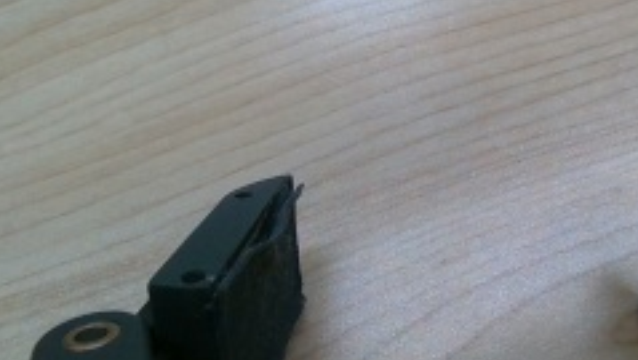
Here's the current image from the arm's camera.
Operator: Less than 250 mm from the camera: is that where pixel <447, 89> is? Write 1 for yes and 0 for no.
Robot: 1
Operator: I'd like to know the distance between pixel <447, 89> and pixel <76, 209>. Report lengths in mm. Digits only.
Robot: 82
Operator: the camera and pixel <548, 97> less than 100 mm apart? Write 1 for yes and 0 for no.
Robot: 0
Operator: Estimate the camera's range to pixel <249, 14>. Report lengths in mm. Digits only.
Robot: 149
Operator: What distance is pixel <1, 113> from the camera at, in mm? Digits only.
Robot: 143
